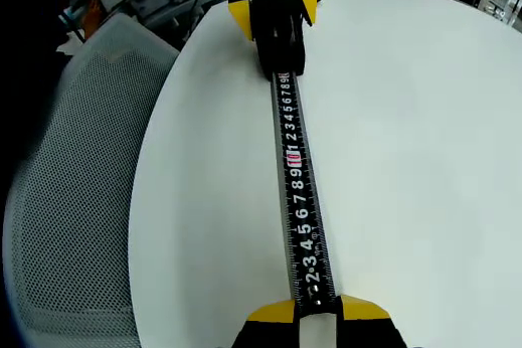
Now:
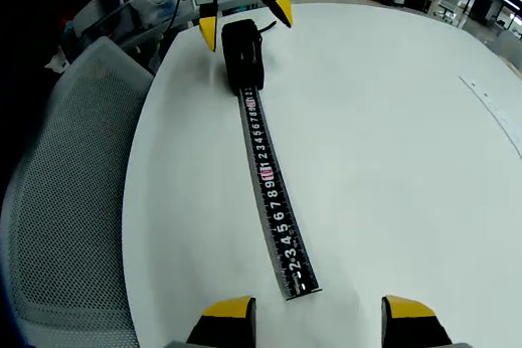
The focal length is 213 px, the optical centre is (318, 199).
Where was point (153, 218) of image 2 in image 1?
[164, 225]
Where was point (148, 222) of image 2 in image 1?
[158, 229]
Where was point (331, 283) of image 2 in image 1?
hidden
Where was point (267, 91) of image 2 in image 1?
[307, 76]
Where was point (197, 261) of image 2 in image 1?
[210, 284]
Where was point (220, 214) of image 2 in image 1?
[240, 234]
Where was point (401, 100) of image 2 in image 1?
[465, 105]
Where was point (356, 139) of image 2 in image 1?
[415, 152]
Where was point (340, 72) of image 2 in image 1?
[396, 62]
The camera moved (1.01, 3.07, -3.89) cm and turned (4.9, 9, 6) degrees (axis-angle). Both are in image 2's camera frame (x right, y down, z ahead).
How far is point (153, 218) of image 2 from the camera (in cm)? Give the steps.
Match in image 1: (164, 225)
Lens distortion: too large to triangulate
Depth ≈ 16.1 cm
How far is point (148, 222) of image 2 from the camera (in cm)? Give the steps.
Match in image 1: (158, 229)
Lens distortion: too large to triangulate
Depth ≈ 15.9 cm
